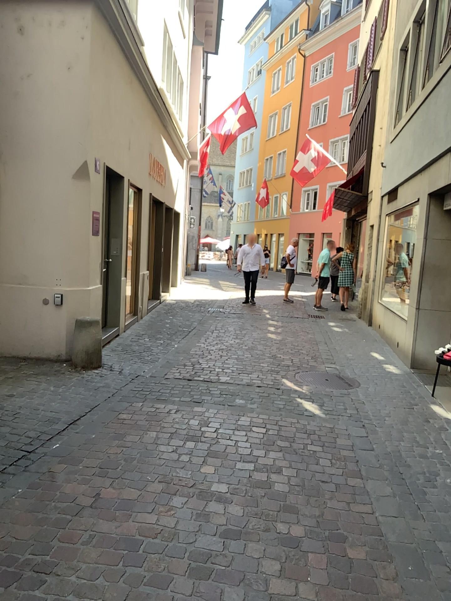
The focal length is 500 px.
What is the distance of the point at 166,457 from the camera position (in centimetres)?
332

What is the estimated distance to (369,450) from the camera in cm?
370

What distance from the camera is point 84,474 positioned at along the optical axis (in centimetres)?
301

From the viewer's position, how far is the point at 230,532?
2.49m

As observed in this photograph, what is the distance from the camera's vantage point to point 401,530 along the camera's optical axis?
2.66 metres

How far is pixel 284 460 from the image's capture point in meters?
3.43

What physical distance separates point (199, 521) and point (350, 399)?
2.69 meters

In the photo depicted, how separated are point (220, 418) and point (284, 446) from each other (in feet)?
2.29

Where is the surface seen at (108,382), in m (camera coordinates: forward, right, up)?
(4.97, -1.17, -0.83)

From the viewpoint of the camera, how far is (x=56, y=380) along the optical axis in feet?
16.0

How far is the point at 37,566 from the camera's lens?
215 cm

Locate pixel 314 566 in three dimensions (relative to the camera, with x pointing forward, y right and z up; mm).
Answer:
(2291, 402, -1215)

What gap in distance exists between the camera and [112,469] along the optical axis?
3.10 metres

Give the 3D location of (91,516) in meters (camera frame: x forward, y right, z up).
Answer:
(2.55, -0.68, -1.10)

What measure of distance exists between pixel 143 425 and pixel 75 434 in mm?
523
